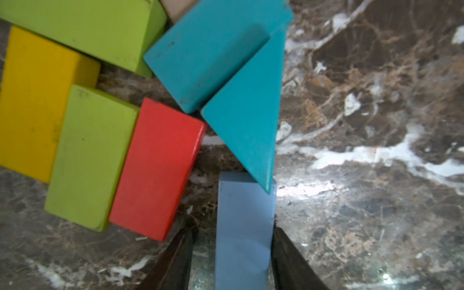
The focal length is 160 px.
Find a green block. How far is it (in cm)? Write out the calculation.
Location: (100, 118)
Edge pixels: (57, 149), (122, 167)
Span in pixels = sqrt((122 - 57)^2 + (167 - 149)^2) = 67 px
True span ≈ 3.0 cm
Depth = focal length * true span / span in pixels = 160 * 3.0 / 67 = 7.2 cm
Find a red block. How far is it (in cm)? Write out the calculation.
Location: (168, 133)
Edge pixels: (135, 231), (175, 110)
Span in pixels = sqrt((175 - 135)^2 + (231 - 110)^2) = 127 px
True span ≈ 5.9 cm
Depth = focal length * true span / span in pixels = 160 * 5.9 / 127 = 7.4 cm
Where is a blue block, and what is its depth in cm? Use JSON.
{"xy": [210, 43], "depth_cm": 6.8}
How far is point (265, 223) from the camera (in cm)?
8.1
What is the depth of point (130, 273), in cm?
10.1
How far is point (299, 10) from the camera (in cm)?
8.0
